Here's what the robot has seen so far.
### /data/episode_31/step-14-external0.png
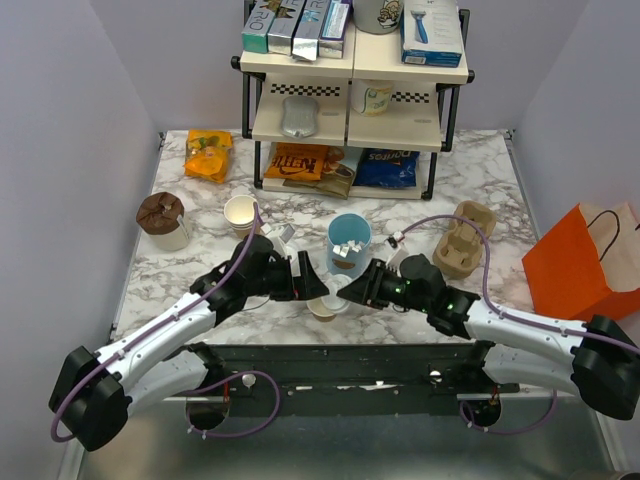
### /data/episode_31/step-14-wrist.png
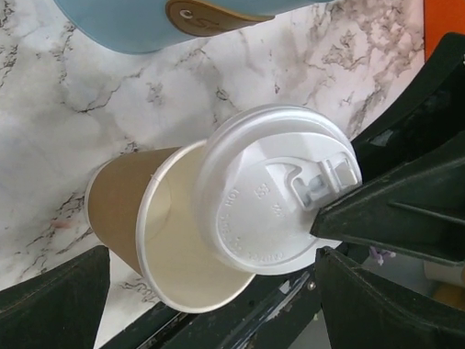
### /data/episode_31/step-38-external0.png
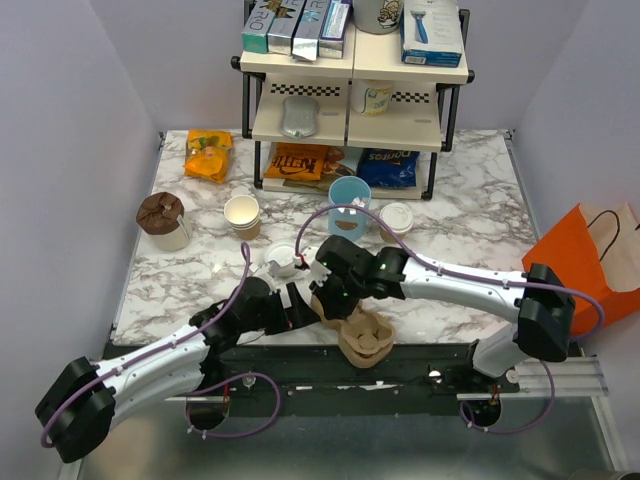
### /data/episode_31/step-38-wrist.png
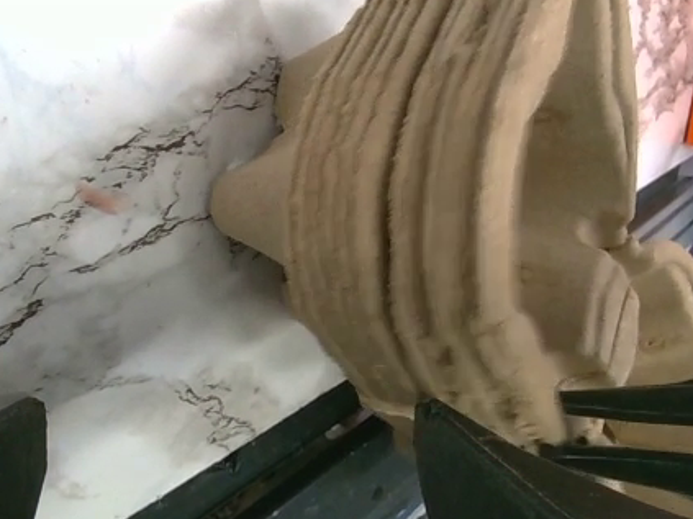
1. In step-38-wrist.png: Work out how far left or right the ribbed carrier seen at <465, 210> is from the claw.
4.3 cm right, approximately.
